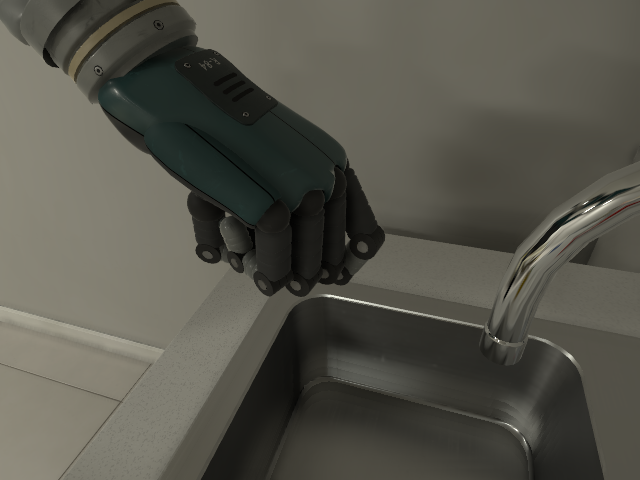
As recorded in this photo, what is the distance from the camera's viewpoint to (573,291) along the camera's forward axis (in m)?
0.61

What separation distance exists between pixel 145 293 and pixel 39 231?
0.41 m

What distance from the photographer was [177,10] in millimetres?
176

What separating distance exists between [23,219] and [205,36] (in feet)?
3.29

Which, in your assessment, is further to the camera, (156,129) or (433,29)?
(433,29)

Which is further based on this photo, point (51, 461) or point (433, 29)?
point (51, 461)

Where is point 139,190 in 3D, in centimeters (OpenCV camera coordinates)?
(-50.3, -13.8, 115.8)

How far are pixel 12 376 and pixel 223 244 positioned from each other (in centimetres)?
183.9

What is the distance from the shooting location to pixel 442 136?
0.82 metres

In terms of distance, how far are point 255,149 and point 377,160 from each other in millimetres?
743

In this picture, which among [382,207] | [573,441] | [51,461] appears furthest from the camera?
[51,461]

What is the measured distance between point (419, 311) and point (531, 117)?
438 mm

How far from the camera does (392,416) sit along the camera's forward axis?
2.093 ft

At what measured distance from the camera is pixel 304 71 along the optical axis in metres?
0.83

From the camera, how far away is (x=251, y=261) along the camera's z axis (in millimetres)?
198

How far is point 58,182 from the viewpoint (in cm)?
124.3

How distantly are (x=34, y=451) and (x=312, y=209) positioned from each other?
5.454 ft

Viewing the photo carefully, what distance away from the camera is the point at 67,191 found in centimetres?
125.3

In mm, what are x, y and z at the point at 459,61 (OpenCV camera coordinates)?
(248, -317, 737)

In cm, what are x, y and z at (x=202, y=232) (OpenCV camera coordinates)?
(-6.9, -0.4, 24.4)

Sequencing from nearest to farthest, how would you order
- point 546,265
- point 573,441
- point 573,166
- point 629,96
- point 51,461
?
point 546,265
point 573,441
point 629,96
point 573,166
point 51,461

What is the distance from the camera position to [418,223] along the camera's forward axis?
0.94 meters

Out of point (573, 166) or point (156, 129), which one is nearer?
point (156, 129)
